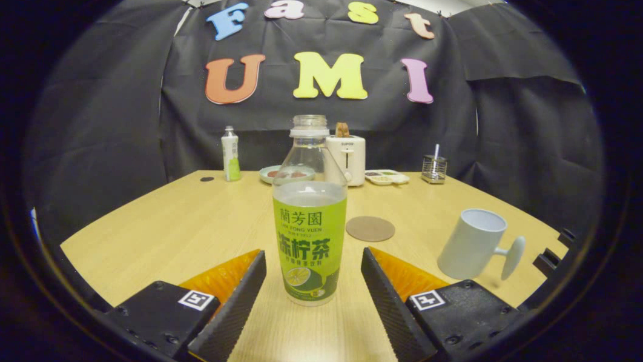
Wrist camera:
Between the wooden table at pixel <172, 231> and the round coaster at pixel <370, 229>, what's the distance? Roughly is fine. Reply in plain English. The actual distance between the wooden table at pixel <172, 231> and the round coaster at pixel <370, 229> is close to 370 mm.
Depth estimate for the bottle at pixel <310, 231>, please. Roughly is fine. Reply in plain English. Seen from the camera, the bottle at pixel <310, 231> lies at a depth of 135 mm.
How far is the round coaster at pixel <370, 229> from me, looking through this camera? Roughly is fine. Reply in plain English. The round coaster at pixel <370, 229> is at a depth of 328 mm.
